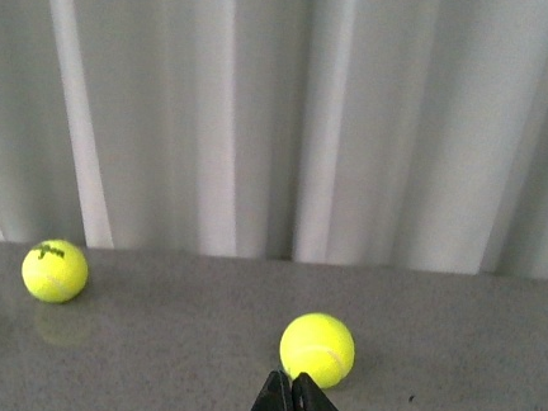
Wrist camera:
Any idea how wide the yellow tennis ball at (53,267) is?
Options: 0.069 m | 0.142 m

0.069 m

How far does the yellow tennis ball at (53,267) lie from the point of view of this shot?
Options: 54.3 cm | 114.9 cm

54.3 cm

